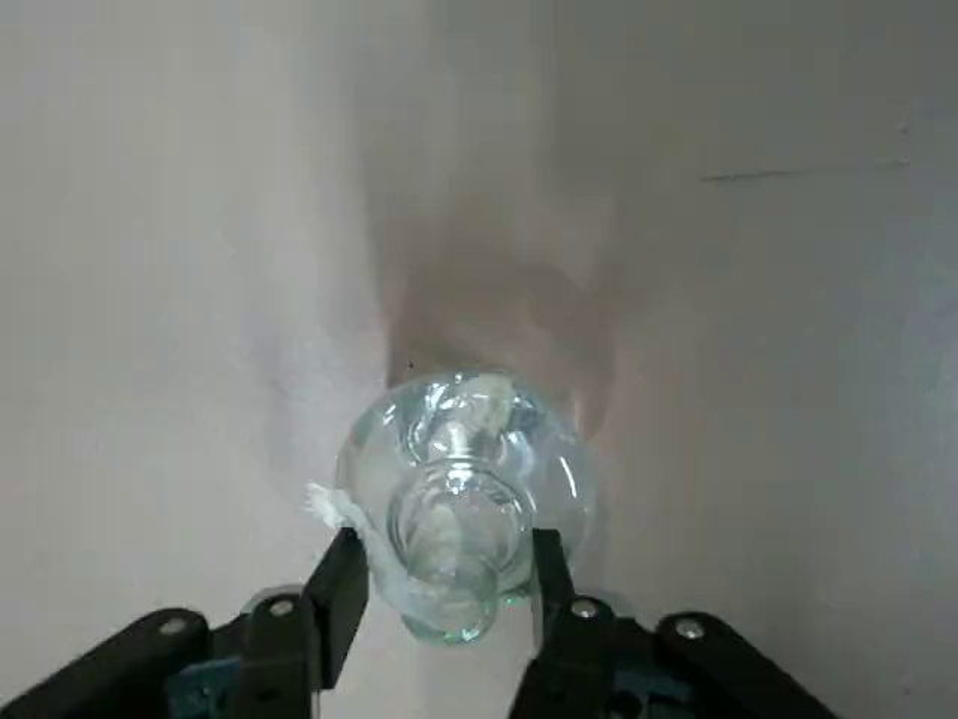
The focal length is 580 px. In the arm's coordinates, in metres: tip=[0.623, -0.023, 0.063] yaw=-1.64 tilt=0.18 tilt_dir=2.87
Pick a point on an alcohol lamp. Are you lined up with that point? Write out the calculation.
Alcohol lamp: pixel (460, 504)
Spot straight below the gripper: (450, 556)
Offset right in the picture ≈ 0.002 m
Offset up in the picture ≈ 0.012 m
Picture right, in the arm's axes = (cos(yaw), sin(yaw)) = (cos(-1.64), sin(-1.64)) = (-0.069, -0.998)
Picture up, in the arm's axes = (-sin(yaw), cos(yaw)) = (0.998, -0.069)
Move = offset right · picture right + offset up · picture up = 0.002 · (-0.069, -0.998) + 0.012 · (0.998, -0.069) = (0.012, -0.003) m
Goal = tip + move = (0.623, -0.023) + (0.012, -0.003) = (0.635, -0.026) m
Distance to move = √(0.012² + (-0.003)²) = 0.012 m
Lined up (within 0.02 m)? 0.012 < 0.02, so yes
